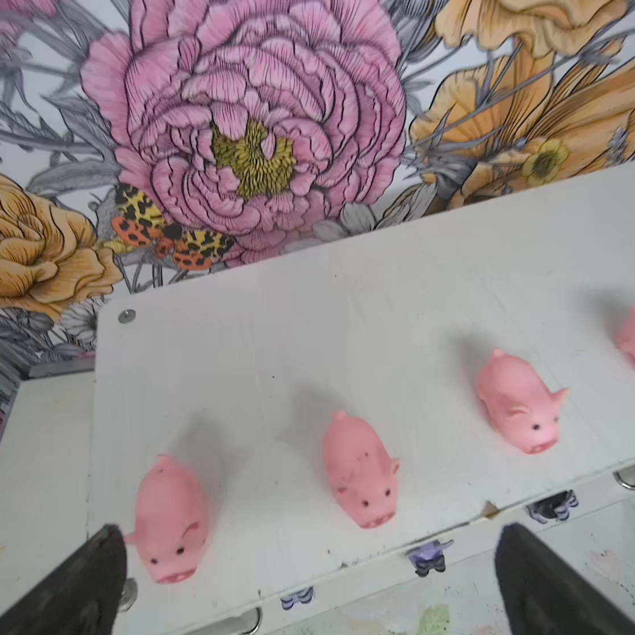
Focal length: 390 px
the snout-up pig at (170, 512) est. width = 3.3 centimeters
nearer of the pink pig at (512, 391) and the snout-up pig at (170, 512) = the snout-up pig
